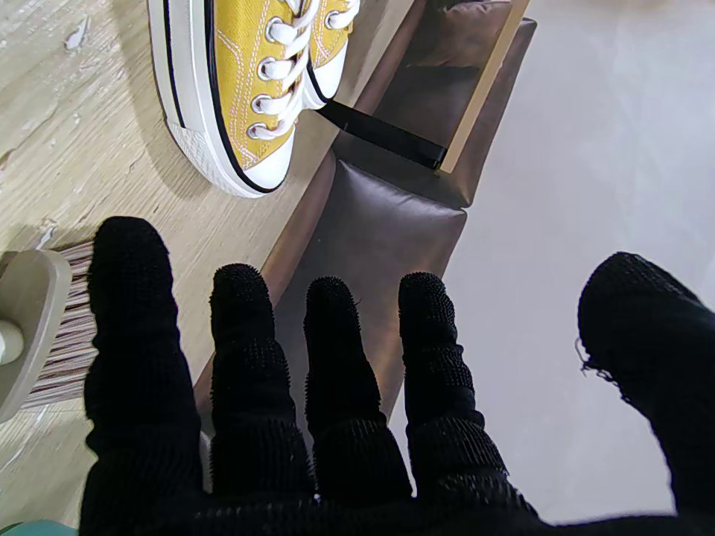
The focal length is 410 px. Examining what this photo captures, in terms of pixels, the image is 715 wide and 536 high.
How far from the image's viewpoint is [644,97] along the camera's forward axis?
67.8 cm

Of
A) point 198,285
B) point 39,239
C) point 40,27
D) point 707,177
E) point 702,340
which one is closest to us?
point 702,340

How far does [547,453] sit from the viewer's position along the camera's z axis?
1.612 ft

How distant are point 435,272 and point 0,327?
1.563 feet

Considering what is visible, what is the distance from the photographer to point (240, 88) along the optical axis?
0.198 meters

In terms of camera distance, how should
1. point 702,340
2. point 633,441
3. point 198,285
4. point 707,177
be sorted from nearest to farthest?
point 702,340 < point 198,285 < point 633,441 < point 707,177

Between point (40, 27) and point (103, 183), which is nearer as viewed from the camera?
point (40, 27)

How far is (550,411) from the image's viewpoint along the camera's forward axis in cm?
50.9

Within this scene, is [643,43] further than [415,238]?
Yes

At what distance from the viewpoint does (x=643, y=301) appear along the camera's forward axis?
7.4 cm

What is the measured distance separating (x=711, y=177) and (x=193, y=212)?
0.741 meters

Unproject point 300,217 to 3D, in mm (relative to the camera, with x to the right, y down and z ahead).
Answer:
(-79, -69, 554)

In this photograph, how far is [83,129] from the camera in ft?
0.549

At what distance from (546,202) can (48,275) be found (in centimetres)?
60.9

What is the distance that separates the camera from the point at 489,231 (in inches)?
22.98

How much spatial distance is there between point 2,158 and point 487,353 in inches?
20.03

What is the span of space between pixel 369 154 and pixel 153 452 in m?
0.566

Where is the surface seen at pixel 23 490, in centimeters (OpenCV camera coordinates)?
(-20.0, 13.4, 23.1)

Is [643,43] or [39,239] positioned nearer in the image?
[39,239]

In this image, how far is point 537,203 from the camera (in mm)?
604

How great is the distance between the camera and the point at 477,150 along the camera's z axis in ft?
2.018

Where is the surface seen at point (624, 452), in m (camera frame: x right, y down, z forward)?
(0.316, 0.220, 0.500)

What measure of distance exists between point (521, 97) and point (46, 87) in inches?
26.49
